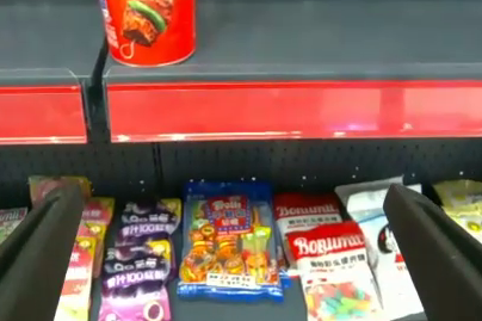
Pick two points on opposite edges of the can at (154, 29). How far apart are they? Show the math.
Physical size ≈ 6.2 cm
Edge pixels: (105, 29), (195, 29)
Size in pixels = 195 − 105 = 90 px
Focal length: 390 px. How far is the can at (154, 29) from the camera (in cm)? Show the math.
Distance = focal length × physical size / size in pixels = 390 × 6.2 / 90 = 26.9 cm
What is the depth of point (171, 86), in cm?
26.6
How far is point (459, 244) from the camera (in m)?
0.098
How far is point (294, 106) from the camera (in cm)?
27.1
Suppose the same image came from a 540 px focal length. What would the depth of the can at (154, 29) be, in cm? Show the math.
Distance = focal length × physical size / size in pixels = 540 × 6.2 / 90 = 37.2 cm
